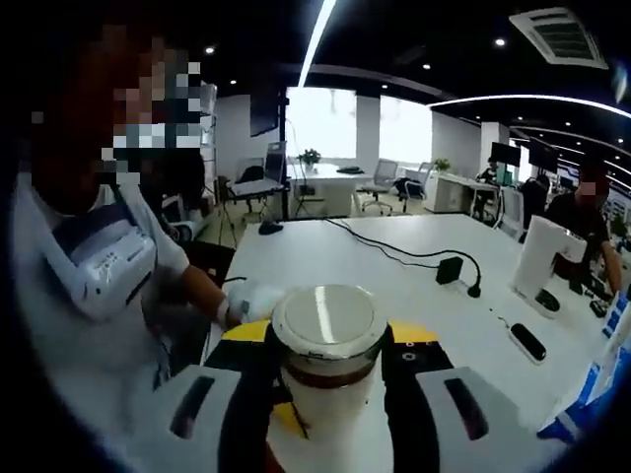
depth from camera for the spot at pixel x=391, y=175
Report lengths in feet.
Answer:
approx. 12 feet
Give the depth of the spot at pixel x=399, y=157 relative to the camera. Report lengths in feet.
Answer:
approx. 17 feet
Work out how far the spot at pixel x=296, y=112 is from the camera's viewpoint. Report lengths in feet.
Answer:
approx. 14 feet
Under 0.21 feet from the camera, the round cream cup lid at x=328, y=320? Write 1 for yes and 0 for no.
Answer:
0
What's the camera depth reading for the spot at pixel x=488, y=127? Report lengths in feet.
Answer:
approx. 13 feet
the depth at the spot at pixel x=347, y=192? Report lengths in feet.
Answer:
approx. 10 feet
Measure how far the round cream cup lid at x=328, y=320 and the spot at pixel x=399, y=157 are from each other. Report lengths in feet.
Answer:
approx. 19 feet
Let me know the depth of the spot at pixel x=362, y=146. Report lengths in feet.
Answer:
approx. 16 feet
